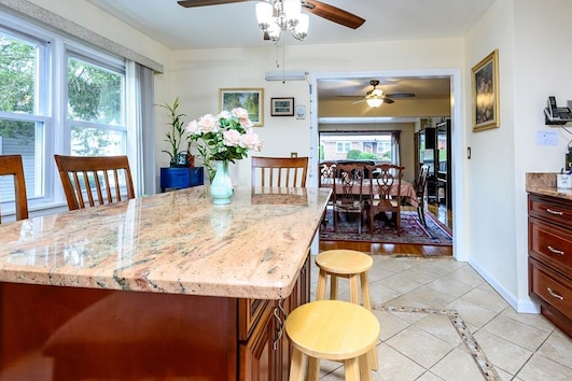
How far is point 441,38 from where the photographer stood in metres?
3.29

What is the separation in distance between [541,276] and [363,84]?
3.92m

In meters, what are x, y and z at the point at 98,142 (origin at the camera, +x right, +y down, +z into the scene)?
(-1.68, -0.43, 2.73)

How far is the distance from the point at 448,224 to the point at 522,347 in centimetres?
356

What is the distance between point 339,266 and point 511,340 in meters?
1.32

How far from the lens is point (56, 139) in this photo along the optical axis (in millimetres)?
2256

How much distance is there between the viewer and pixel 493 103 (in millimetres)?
2583

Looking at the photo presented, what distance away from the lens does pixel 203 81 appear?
3.58 meters

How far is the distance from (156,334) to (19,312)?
0.35 m

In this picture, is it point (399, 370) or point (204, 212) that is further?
point (399, 370)

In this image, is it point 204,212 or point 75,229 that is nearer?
point 75,229

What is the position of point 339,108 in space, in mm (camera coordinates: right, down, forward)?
(1090, -1704, 6553)

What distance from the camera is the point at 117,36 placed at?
2709 mm

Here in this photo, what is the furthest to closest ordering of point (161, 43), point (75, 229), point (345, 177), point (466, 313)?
point (345, 177) → point (161, 43) → point (466, 313) → point (75, 229)

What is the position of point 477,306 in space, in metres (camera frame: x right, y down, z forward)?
(1.36, 0.82, 2.38)

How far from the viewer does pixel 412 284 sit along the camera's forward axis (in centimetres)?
273

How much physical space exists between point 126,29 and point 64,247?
288 centimetres

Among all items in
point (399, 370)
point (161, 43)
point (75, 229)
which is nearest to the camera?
point (75, 229)

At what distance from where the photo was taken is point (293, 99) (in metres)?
3.46

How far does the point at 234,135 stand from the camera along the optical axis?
1.33 m

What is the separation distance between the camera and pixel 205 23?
2848 mm

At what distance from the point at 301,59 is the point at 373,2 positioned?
1059 mm

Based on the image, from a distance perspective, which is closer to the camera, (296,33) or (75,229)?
(75,229)
